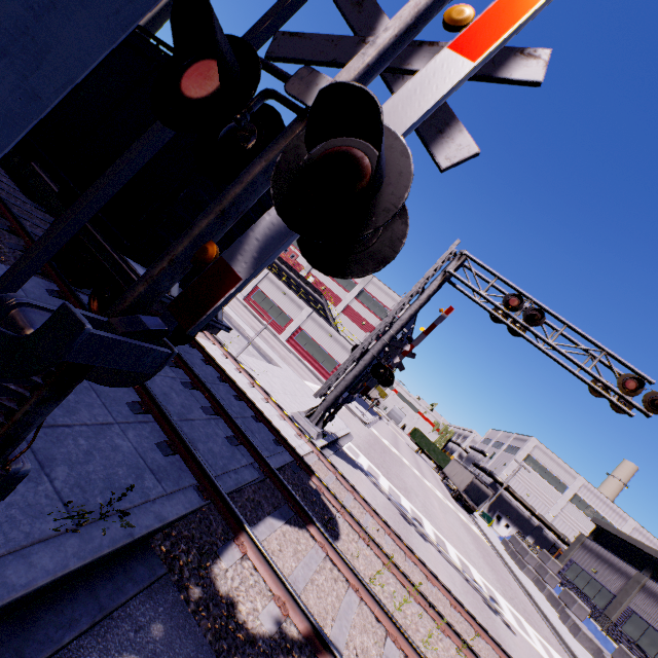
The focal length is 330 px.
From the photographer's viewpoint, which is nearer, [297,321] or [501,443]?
[297,321]

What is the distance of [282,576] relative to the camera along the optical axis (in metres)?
4.27

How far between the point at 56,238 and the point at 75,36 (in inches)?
91.6

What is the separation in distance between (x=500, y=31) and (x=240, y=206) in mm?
1937

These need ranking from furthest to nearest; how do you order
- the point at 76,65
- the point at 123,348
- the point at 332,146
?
the point at 76,65, the point at 123,348, the point at 332,146

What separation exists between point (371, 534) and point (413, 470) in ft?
86.9

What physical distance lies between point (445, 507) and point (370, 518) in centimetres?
2232

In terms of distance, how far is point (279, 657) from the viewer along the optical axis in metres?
3.62

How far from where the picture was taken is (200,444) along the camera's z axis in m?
5.77

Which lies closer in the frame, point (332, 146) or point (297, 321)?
point (332, 146)

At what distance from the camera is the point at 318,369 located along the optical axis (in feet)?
123

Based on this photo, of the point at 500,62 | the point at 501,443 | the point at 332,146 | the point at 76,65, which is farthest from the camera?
the point at 501,443

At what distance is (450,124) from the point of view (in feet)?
6.98

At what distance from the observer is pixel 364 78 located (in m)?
2.14

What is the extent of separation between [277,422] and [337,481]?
263 centimetres

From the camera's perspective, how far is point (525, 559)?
30.1 metres

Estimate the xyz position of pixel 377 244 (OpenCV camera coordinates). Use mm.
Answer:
(317, -550, 2135)

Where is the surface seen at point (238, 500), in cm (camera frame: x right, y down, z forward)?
(-148, 279, 536)

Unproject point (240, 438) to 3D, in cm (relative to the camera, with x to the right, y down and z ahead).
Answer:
(-189, 233, 700)

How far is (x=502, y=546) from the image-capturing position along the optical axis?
35.2m

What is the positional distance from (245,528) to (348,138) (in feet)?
15.9

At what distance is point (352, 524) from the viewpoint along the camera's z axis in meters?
8.02

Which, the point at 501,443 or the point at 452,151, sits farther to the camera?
the point at 501,443
